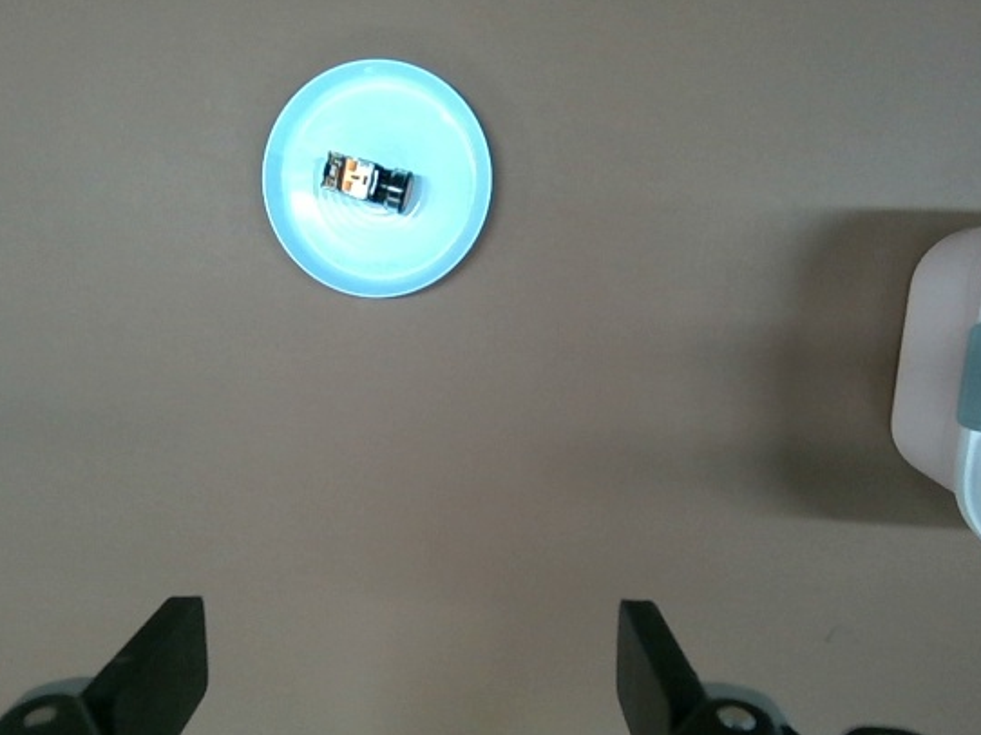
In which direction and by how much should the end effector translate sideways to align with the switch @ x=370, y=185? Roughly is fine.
0.06 m left
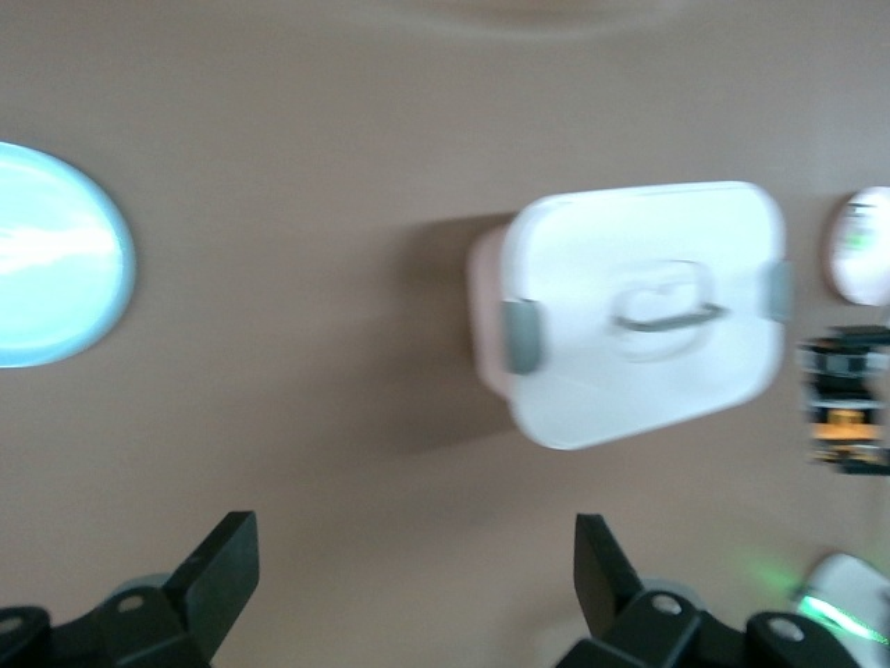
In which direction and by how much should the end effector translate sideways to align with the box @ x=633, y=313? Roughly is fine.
0.19 m right
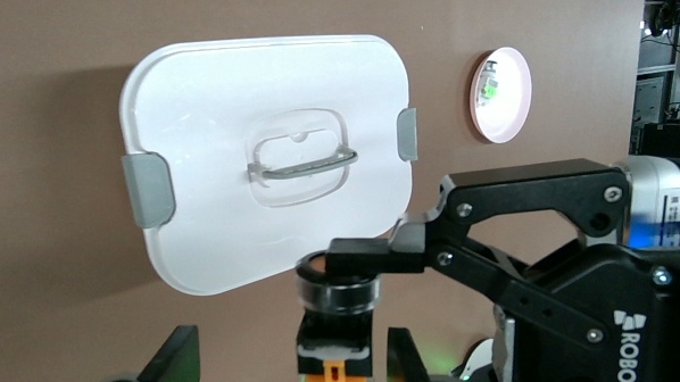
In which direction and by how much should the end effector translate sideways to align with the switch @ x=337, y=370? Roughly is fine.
0.02 m right
